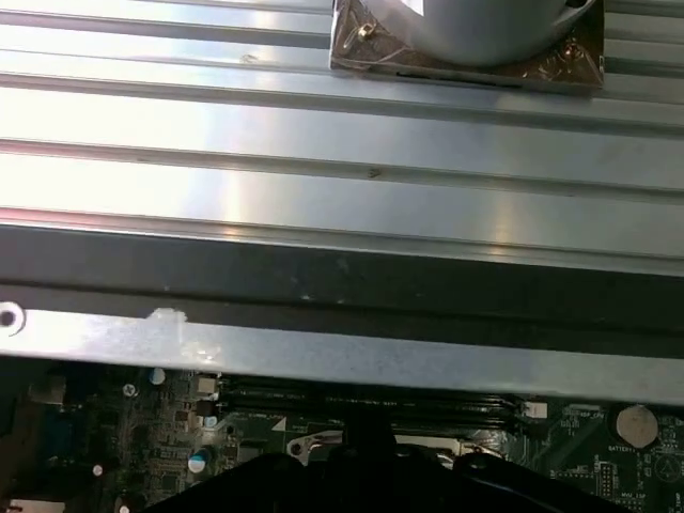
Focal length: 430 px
Prompt: If I'm looking through this camera, how far away is the point at (x=652, y=470) (centimetres)? A rough figure will do. Reply in plain English.
Response: 20 centimetres, roughly.

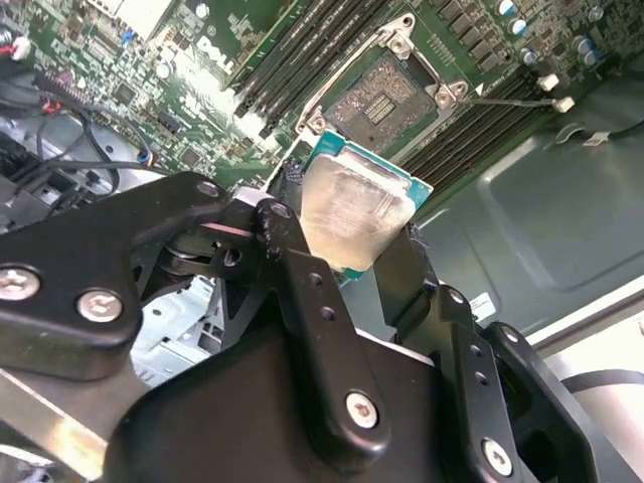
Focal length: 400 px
Prompt: If I'm looking through this camera, how far away is the point at (x=614, y=69) (centimetres)? A rough figure will do. Reply in plain English.
Response: 25 centimetres, roughly.

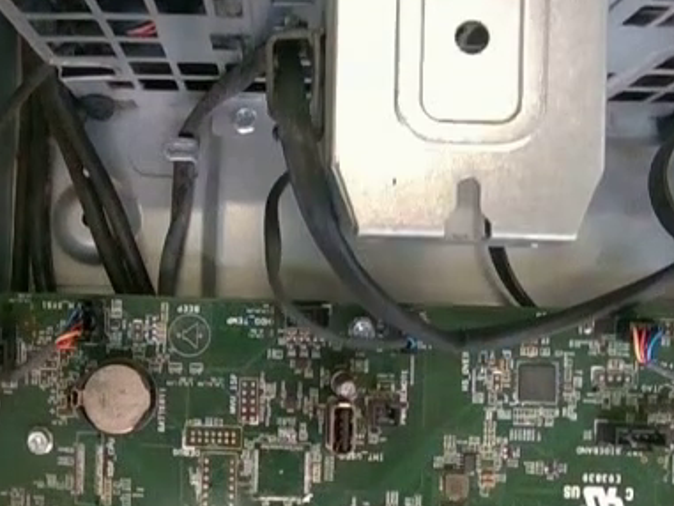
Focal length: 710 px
Prompt: If I'm looking through this camera, how far away is the point at (x=579, y=391) (centimetres)? A rough figure will do. Reply in plain English.
Response: 21 centimetres, roughly.

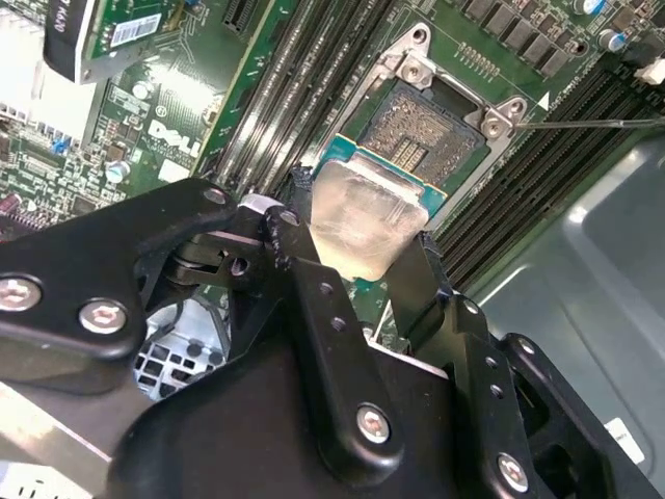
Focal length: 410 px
Prompt: If I'm looking through this camera, how far away is the point at (x=340, y=133) (centimetres)? A rough figure will do. Reply in plain English.
Response: 19 centimetres, roughly.

